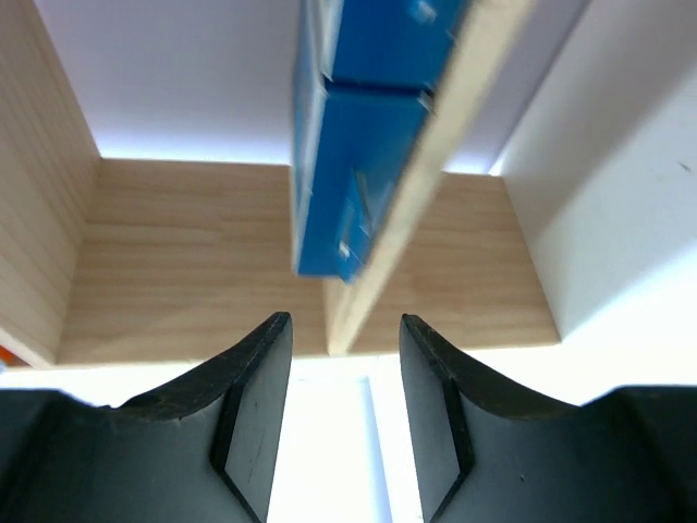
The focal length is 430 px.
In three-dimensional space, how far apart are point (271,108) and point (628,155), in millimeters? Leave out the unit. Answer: 301
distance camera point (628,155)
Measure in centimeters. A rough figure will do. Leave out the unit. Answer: 31
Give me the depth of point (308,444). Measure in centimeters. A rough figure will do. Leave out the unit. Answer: 97
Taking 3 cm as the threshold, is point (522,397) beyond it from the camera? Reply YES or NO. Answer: YES.
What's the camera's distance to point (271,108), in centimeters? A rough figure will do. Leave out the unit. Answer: 40
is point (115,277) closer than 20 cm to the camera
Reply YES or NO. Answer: NO.
